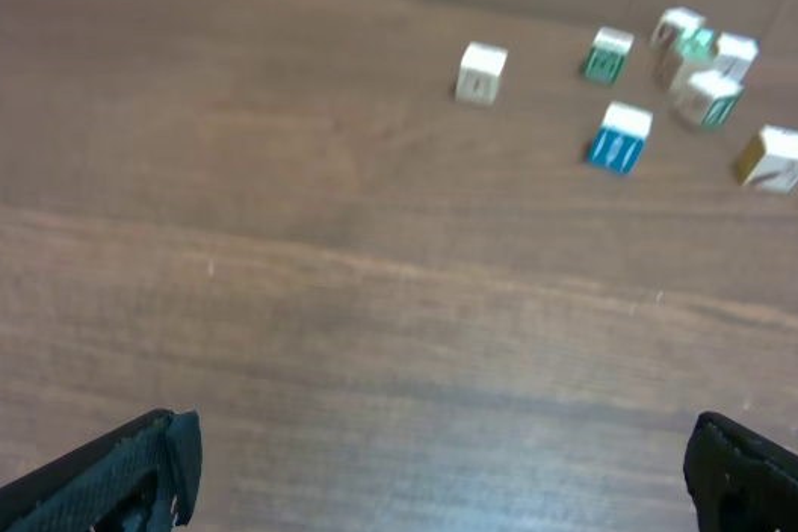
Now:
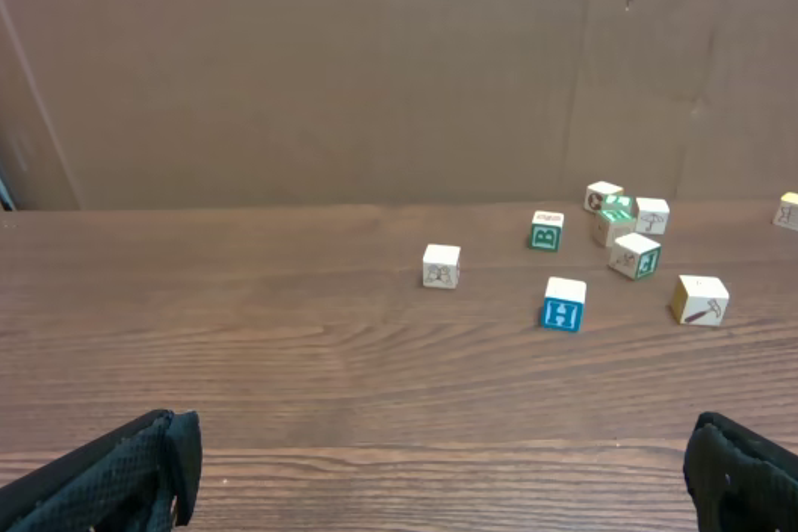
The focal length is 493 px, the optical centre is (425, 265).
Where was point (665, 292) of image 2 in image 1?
[733, 147]
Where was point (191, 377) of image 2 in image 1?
[175, 154]
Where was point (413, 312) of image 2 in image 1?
[441, 122]
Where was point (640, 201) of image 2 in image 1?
[722, 41]
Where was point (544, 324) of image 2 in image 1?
[591, 160]
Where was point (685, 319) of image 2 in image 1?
[752, 179]
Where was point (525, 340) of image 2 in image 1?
[566, 174]
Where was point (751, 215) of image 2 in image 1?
out of view
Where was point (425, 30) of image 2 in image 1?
out of view
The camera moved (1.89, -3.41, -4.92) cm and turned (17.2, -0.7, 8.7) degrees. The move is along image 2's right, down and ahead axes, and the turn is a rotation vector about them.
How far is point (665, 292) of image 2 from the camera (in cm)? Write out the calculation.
Match in image 1: (733, 147)
Lens distortion: small
Corrected for the turn = (733, 147) rotated by (-17.2, 0.7, -8.7) degrees = (720, 252)
Disparity in x = 720 - 665 = 55 px
Pixels from centre = 720 - 425 = 295 px
Depth = (focal length · move right - pixels from centre · move ahead) / disparity = (493 · 1.89 - 295 · (-4.92)) / 55 = (931.77 - (-1451.4)) / 55 = 2383.17 / 55 = 43.3 cm
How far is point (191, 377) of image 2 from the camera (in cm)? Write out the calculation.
Match in image 1: (175, 154)
Lens distortion: small
Corrected for the turn = (175, 154) rotated by (-17.2, 0.7, -8.7) degrees = (183, 341)
Disparity in y = 341 - 377 = -36 px
Pixels from centre = 341 - 265 = 76 px
Depth = (focal length · move down - pixels from centre · move ahead) / disparity = (493 · (-3.41) - 76 · (-4.92)) / (-36) = (-1681.13 - (-373.92)) / (-36) = -1307.21 / (-36) = 36.3 cm
